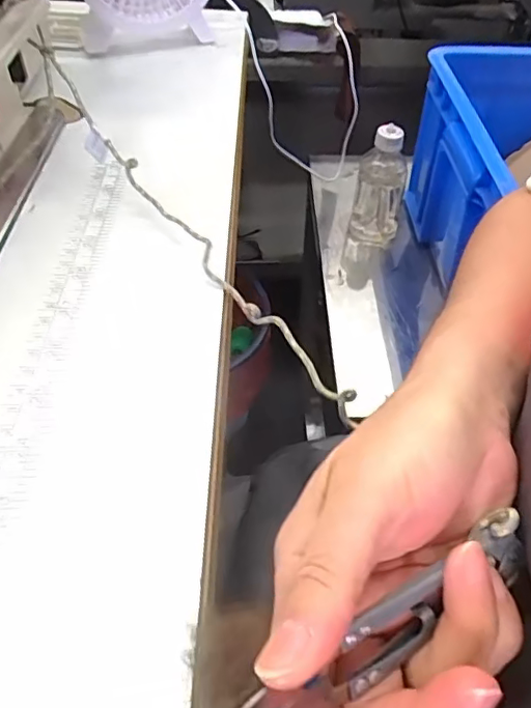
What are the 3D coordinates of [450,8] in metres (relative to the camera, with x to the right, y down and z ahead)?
(0.814, -1.520, 2.402)

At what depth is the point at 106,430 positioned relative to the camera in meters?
0.260

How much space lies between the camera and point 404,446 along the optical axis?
175 mm

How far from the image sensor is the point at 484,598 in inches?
6.64

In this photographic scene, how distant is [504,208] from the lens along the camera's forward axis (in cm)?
31.9

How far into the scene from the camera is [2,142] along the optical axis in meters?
0.378

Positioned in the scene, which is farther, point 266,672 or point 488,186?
point 488,186

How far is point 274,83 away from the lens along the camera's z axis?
141.9 centimetres

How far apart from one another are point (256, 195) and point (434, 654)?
94.3 centimetres

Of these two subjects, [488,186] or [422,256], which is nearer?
[488,186]

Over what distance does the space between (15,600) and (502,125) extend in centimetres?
75.5

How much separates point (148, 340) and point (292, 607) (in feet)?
0.532

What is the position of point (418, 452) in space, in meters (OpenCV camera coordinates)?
(0.045, 0.029, 0.173)

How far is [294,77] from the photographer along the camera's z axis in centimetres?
140.2

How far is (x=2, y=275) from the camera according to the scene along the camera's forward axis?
0.298 meters

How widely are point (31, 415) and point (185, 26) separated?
0.392 meters

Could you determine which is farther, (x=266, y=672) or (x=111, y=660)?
(x=111, y=660)

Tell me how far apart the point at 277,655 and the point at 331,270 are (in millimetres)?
562

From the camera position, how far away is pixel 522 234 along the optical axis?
279 millimetres

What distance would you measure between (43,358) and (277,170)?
0.860 meters

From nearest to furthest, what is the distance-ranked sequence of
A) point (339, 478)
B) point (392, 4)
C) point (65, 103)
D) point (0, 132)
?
point (339, 478) < point (0, 132) < point (65, 103) < point (392, 4)

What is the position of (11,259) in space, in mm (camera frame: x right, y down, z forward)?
(-130, -49, 306)

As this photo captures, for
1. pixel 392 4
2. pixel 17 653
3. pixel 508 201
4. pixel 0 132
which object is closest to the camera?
pixel 17 653
